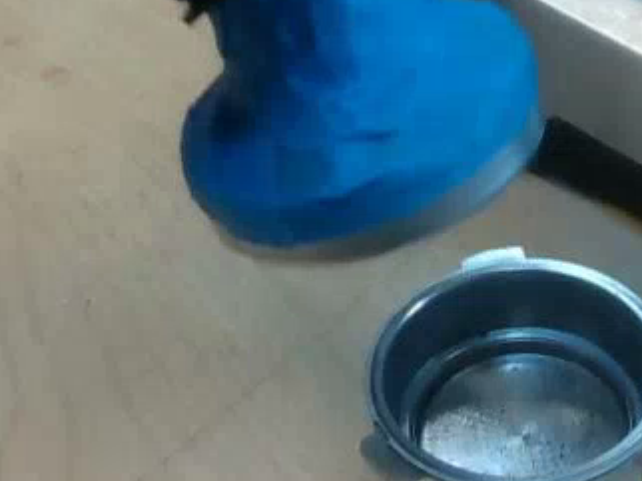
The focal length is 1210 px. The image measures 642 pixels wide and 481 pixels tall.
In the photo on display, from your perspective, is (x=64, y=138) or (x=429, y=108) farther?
(x=64, y=138)

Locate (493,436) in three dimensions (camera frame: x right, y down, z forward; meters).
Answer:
(0.035, 0.040, 0.243)

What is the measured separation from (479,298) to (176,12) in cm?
16.9

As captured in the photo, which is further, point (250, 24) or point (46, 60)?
point (46, 60)

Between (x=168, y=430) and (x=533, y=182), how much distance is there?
0.375 ft

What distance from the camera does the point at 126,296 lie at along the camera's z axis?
302 millimetres

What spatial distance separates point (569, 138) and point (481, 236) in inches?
1.29

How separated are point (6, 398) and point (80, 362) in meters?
0.018

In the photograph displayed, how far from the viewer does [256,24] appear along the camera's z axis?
0.487 feet

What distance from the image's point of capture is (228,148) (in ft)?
0.518

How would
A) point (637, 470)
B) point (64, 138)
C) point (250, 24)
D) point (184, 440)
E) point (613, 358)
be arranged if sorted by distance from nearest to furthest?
point (250, 24)
point (637, 470)
point (613, 358)
point (184, 440)
point (64, 138)

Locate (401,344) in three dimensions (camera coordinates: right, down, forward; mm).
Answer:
(16, 21, 241)

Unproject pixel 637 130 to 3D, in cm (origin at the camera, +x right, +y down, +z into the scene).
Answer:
(7.3, -2.5, 27.6)

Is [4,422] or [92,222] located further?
[92,222]

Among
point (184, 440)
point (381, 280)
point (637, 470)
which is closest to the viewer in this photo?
point (637, 470)

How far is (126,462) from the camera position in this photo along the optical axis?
26.9 centimetres

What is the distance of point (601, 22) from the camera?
10.85 inches

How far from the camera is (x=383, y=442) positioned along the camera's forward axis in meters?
0.220

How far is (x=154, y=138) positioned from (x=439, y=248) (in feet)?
0.289

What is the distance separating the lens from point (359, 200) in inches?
5.84

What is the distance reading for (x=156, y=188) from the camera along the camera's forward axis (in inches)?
12.90

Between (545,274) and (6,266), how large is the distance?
0.140m

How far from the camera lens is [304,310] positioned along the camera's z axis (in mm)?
294
